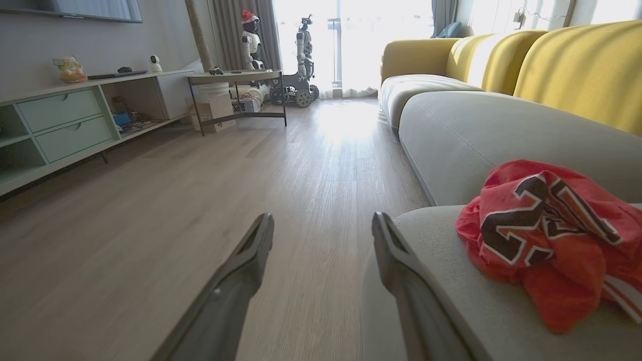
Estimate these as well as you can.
Tell me how far into the scene point x=199, y=155 sits, measured from the camera. Tell me briefly.
Around 1.76 m.

At what distance from the camera does the small table @ x=235, y=80 appear? Tell me briefly.
Estimated at 1.95 m.

does the camera sit more than 0.5 m from point x=211, y=205
yep

Straight-line distance, the small table @ x=235, y=80 to point x=211, y=205? Tell me briefly.
Roughly 1.23 m in a straight line.

Work out how far point x=300, y=124 is from the low cabinet @ x=65, y=125. Tell me briefly.
1.63 m

From this vantage point, how far off is point x=222, y=172? Tell me briefly.
Roughly 1.47 m.

Guess how far the low cabinet @ x=65, y=125 is from the lens. Tell me briefly.
The depth is 1.28 m.

